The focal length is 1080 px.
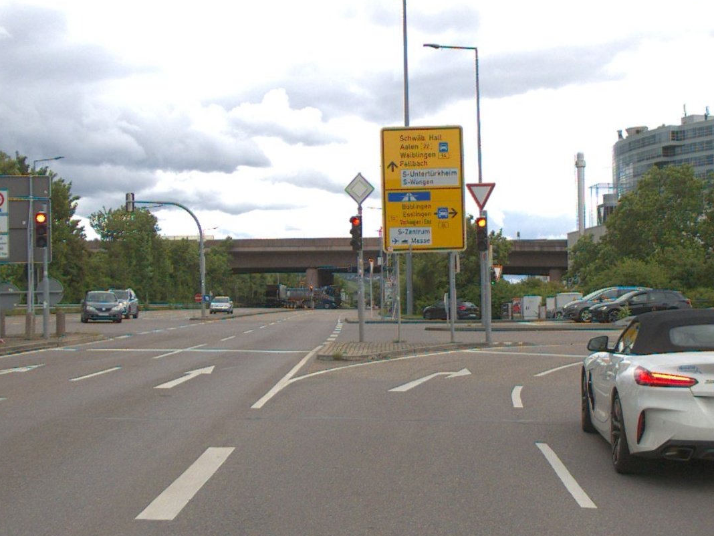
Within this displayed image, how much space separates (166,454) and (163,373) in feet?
30.8

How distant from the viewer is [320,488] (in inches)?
319

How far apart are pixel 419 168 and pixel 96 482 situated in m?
21.8

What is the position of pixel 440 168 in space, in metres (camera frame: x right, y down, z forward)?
(2.27, -2.57, 29.40)

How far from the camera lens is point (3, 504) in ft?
24.2

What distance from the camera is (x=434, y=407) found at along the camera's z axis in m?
13.4

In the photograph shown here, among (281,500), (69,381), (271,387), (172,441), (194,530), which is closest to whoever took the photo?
(194,530)

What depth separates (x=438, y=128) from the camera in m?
29.5

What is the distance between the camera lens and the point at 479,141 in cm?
4573

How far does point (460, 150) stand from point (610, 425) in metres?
20.1

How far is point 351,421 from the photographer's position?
11929mm

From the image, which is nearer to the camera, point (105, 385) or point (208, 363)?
point (105, 385)

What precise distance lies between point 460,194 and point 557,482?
2130cm

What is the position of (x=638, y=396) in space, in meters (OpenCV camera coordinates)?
(2.20, 0.95, 8.40)

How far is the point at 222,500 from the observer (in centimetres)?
755

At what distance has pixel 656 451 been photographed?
26.6 ft

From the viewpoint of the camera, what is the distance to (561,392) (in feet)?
51.0

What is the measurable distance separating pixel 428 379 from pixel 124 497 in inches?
421

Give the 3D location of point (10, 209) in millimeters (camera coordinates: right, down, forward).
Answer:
(-8962, -1444, 28082)

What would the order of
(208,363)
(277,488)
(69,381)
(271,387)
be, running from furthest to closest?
(208,363), (69,381), (271,387), (277,488)

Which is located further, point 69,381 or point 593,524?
point 69,381

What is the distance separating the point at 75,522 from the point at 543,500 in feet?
10.7

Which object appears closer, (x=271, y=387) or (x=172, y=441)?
(x=172, y=441)
